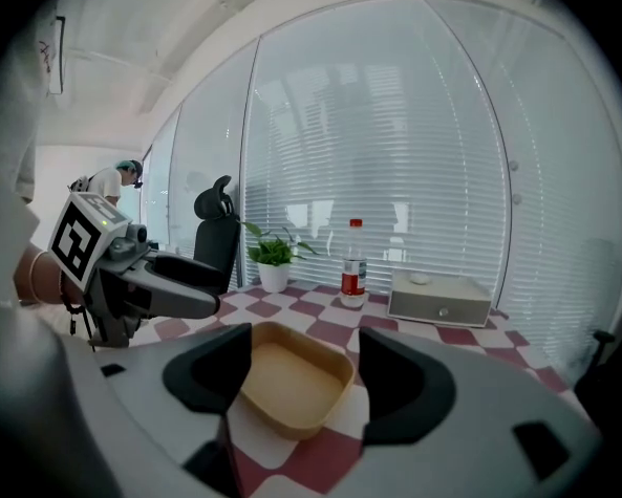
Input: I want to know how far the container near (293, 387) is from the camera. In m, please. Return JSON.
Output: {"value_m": 0.160}
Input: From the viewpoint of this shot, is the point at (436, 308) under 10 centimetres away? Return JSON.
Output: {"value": false}
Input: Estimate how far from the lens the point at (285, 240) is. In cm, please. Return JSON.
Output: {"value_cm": 65.0}
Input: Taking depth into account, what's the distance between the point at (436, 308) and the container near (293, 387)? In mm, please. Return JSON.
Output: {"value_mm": 320}
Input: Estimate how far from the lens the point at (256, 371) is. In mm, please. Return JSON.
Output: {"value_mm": 179}
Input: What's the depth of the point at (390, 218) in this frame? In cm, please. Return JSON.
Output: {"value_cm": 47.0}
